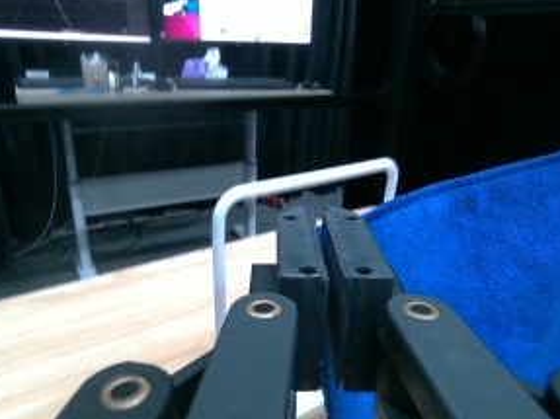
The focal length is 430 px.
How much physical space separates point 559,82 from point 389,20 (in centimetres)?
56.8

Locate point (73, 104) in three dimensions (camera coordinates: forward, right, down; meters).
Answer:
(1.008, -0.495, -0.252)

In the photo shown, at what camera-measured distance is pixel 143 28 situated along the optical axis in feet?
5.078

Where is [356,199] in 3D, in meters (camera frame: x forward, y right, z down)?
(1.688, 0.301, -0.038)

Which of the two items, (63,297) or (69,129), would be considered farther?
(69,129)

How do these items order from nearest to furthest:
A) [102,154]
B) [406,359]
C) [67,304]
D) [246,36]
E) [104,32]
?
[406,359] < [67,304] < [104,32] < [246,36] < [102,154]

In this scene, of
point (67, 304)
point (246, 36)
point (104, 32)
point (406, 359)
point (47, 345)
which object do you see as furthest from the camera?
point (246, 36)

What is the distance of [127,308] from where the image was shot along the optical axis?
453 millimetres

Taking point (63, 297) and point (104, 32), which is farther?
point (104, 32)

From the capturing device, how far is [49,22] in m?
1.358

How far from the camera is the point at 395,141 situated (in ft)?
5.161

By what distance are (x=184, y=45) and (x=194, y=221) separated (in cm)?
87.7

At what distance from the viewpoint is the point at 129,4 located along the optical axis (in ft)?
4.915

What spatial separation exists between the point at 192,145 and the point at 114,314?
1802 millimetres

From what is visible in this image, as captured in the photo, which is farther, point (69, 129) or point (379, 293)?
point (69, 129)

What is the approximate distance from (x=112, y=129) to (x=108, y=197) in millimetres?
410

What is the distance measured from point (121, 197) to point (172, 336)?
1.382 m

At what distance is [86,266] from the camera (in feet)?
5.327

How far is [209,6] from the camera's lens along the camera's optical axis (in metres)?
1.603

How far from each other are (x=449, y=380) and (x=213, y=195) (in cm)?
188.8

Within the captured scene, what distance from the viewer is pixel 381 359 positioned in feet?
0.253

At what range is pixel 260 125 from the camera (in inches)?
94.44

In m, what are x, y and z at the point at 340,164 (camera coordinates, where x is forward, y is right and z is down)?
(2.794, 0.395, -0.293)
